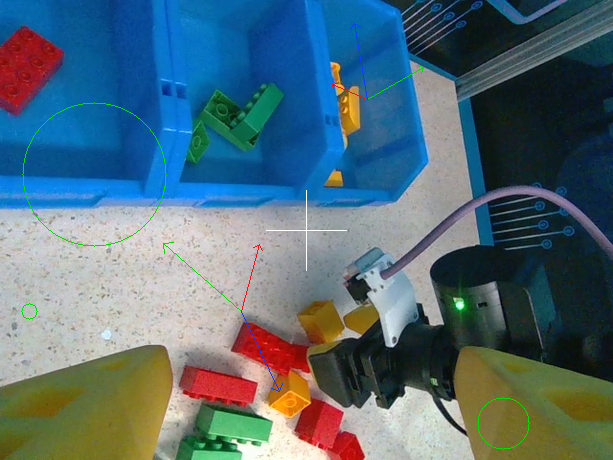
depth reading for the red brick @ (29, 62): 12 in
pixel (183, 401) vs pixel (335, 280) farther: pixel (335, 280)
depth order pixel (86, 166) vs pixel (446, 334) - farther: pixel (86, 166)
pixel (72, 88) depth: 13 in
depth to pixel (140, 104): 12 in
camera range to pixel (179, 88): 11 in
